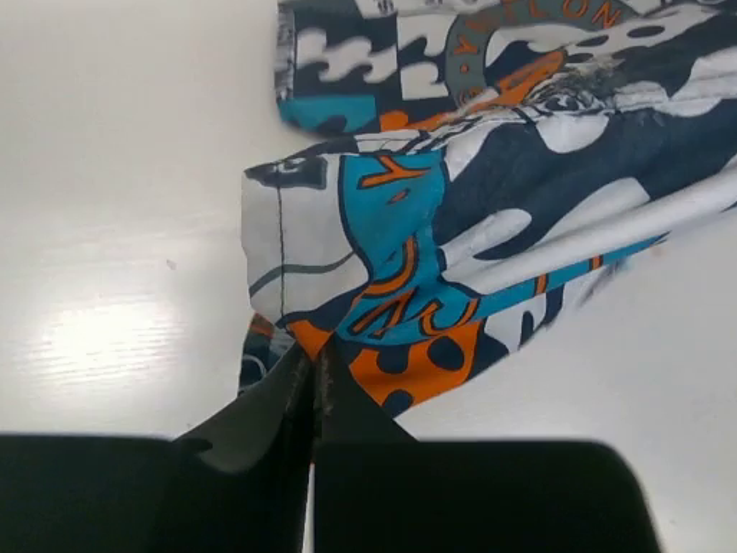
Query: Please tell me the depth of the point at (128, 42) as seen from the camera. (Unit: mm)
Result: 408mm
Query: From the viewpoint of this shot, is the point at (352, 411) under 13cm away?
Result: yep
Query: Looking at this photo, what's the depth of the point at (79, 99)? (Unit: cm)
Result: 39.5cm
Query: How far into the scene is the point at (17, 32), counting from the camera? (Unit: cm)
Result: 38.6cm
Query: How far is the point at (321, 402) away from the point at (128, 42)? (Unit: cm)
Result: 40.7cm
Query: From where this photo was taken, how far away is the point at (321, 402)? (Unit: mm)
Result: 95mm
